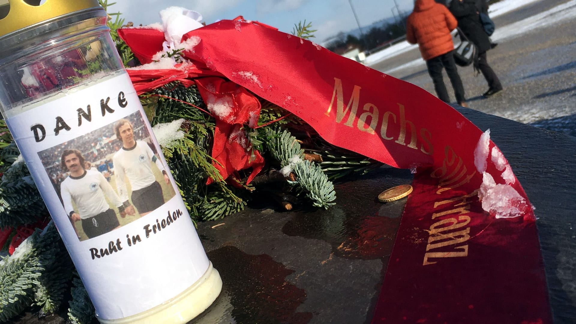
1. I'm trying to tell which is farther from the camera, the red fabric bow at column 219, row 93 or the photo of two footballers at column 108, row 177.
The red fabric bow is further away.
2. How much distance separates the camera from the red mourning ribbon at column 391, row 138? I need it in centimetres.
Depth: 47.1 cm.
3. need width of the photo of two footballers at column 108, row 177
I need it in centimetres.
Around 6.1 cm across.
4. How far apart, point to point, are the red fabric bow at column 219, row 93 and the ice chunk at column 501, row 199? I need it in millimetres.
Straight line: 206 mm.
